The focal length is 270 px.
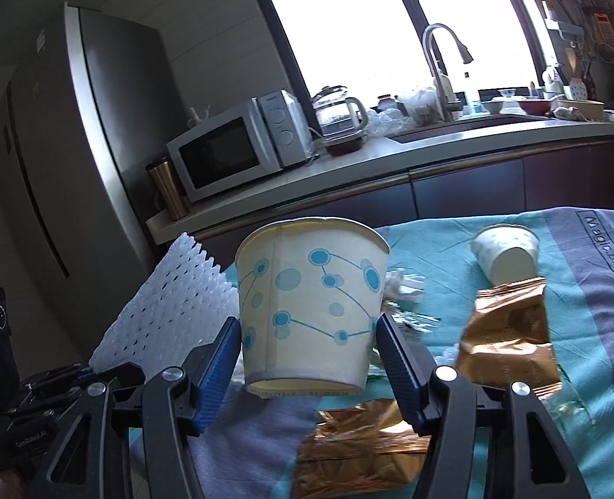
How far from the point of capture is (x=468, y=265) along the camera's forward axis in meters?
0.288

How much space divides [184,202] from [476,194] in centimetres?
84.0

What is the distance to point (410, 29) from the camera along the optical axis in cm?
92.0

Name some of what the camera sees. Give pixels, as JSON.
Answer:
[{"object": "fridge", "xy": [60, 168]}]

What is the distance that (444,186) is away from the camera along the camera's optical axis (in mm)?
598

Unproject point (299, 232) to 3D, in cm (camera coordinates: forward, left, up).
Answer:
(12.0, 0.3, 0.8)

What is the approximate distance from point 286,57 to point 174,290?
4.136 ft

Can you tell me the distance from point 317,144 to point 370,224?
21.18 inches

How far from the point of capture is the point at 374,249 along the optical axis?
0.125m

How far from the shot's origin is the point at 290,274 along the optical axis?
10.9 centimetres

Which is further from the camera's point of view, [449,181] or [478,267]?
[449,181]

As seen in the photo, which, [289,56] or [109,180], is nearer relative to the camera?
[109,180]

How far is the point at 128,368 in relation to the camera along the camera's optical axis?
4.98 inches

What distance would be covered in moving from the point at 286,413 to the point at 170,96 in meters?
1.290

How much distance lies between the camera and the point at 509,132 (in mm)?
506

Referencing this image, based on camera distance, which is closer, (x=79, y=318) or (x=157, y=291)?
(x=157, y=291)

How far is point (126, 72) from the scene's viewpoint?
69.6 centimetres

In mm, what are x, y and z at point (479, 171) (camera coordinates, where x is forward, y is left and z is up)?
(566, -428, 196)
